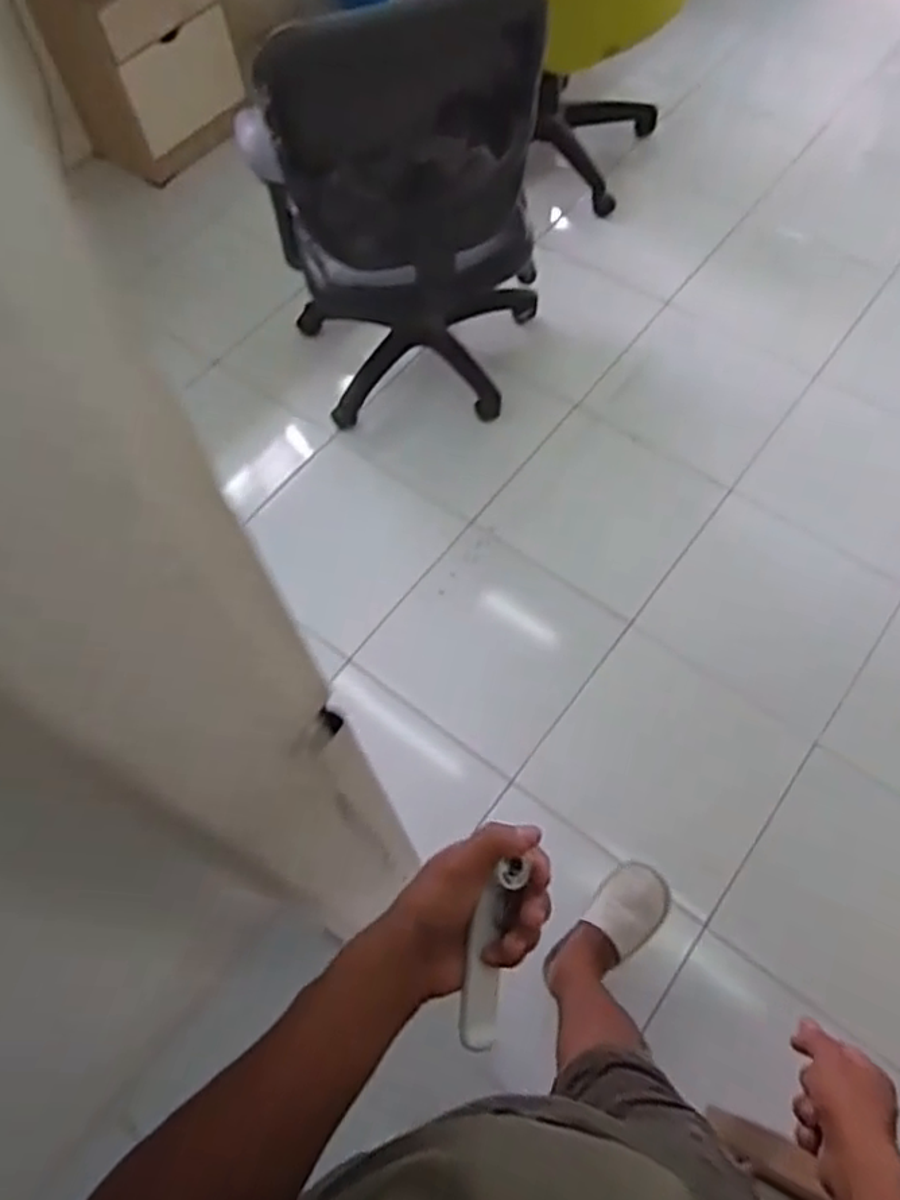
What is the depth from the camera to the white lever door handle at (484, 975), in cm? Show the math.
Edge pixels: (509, 859), (468, 1050)
Physical size across the line of sight ~ 12.1 cm
Size in pixels = sqrt((509 - 468)**2 + (1050 - 859)**2) = 195 px
Focal length ~ 800 px
Distance = focal length * physical size / size in pixels = 800 * 12.1 / 195 = 49.6 cm
